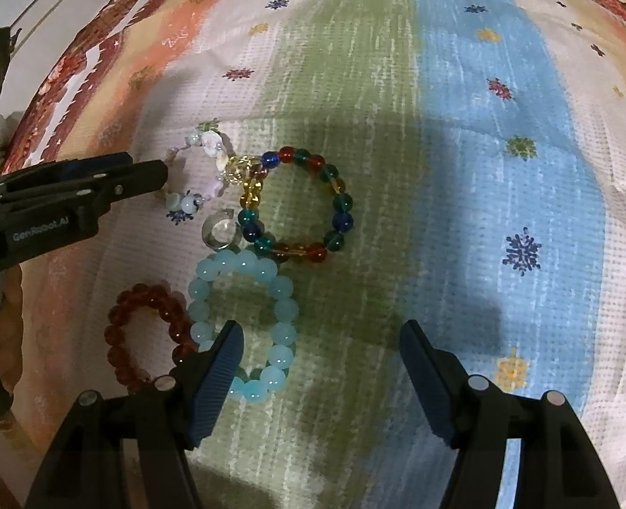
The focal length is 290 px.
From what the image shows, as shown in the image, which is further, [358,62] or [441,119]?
[358,62]

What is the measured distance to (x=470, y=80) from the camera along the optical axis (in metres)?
0.142

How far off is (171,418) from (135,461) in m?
0.139

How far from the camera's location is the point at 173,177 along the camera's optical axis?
0.170m

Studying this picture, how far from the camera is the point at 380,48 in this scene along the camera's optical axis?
163mm

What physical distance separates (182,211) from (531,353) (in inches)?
8.07

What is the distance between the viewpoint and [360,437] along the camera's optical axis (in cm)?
11.1

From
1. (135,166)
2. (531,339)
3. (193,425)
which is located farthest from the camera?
(135,166)

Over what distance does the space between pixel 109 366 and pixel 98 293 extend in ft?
0.170

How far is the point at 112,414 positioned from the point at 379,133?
17.1cm

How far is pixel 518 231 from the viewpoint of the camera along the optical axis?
0.116 metres

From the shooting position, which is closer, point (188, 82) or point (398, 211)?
point (398, 211)

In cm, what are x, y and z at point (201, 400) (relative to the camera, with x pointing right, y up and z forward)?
(-3.3, -4.3, 7.3)

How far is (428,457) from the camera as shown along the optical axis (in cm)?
10.1

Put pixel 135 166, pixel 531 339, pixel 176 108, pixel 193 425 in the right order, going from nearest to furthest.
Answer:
pixel 193 425 → pixel 531 339 → pixel 135 166 → pixel 176 108

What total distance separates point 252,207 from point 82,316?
0.512 feet

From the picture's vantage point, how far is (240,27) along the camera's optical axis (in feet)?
0.674

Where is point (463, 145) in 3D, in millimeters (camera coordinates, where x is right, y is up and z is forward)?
(80, 59, 132)

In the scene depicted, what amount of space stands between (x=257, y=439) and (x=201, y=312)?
2.84 inches

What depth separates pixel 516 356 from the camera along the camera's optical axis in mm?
104

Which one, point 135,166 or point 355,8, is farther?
point 355,8

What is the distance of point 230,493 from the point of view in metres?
0.115

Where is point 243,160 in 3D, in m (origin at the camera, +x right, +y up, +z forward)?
(-0.041, 0.055, 0.160)
